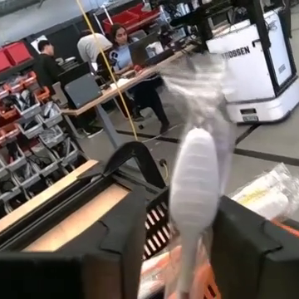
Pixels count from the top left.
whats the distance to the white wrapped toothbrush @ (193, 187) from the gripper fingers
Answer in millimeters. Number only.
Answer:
28
